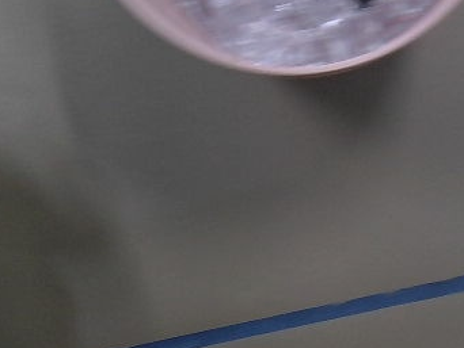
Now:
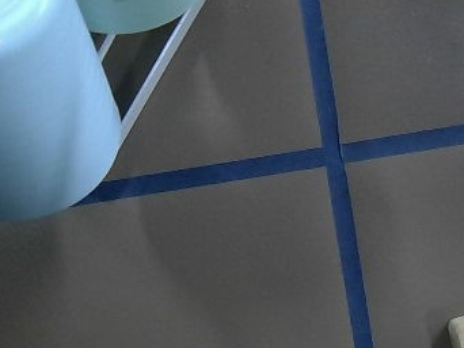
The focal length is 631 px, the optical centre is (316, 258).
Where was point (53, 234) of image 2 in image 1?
out of view
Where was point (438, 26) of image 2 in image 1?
[54, 282]
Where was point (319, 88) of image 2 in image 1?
out of view
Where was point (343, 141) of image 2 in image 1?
out of view
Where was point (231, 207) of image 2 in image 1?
out of view
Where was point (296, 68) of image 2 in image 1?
out of view
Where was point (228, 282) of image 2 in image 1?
out of view
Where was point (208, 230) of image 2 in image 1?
out of view
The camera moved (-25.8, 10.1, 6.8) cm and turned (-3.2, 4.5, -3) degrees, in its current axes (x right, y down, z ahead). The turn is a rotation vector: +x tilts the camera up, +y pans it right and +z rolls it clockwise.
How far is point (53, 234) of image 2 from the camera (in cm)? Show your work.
Match in image 1: out of view, so can't triangulate
Depth by eye ≈ 32.5 cm
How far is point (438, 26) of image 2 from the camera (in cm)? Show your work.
Match in image 1: (54, 282)
Lens distortion: small
Without the rotation = (54, 282) rotated by (3.2, -4.5, 3) degrees = (-6, 231)
Disparity in x = -6 - 438 = -444 px
Pixels from centre = -6 - 316 = -322 px
Depth = (focal length · move right - pixels from centre · move ahead) / disparity = (631 · (-25.8) - (-322) · 6.8) / (-444) = (-16279.8 - (-2189.6)) / (-444) = -14090.2 / (-444) = 31.7 cm
